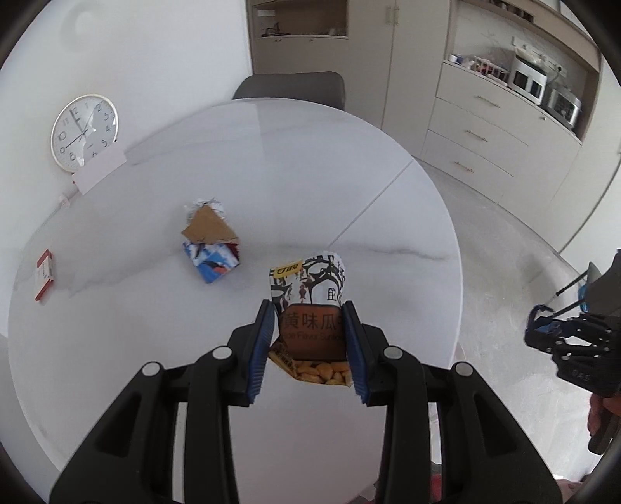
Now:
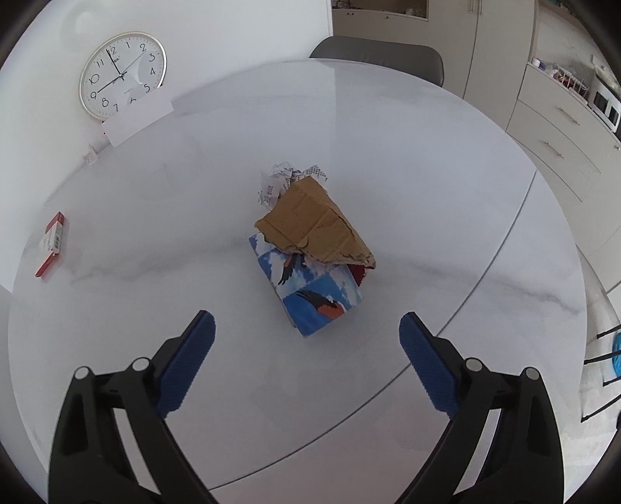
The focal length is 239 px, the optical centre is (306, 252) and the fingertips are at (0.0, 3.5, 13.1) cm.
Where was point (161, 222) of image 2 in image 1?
[130, 245]
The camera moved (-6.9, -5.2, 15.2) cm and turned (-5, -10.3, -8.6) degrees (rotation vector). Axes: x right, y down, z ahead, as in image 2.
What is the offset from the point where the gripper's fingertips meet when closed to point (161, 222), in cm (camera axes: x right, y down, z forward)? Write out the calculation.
Same point in image 1: (130, 245)
Lens distortion: too large to triangulate
Depth ≈ 25.2 cm
Right of the camera ≈ -17.8 cm
Down from the camera ≈ -3.7 cm
From the fingertips = (right, down, depth) - fingertips = (-17.8, -3.7, 25.2) - (0.0, 3.5, 13.1) = (-17.8, -7.2, 12.1) cm
If I closed now, would that point be between the fingertips? no
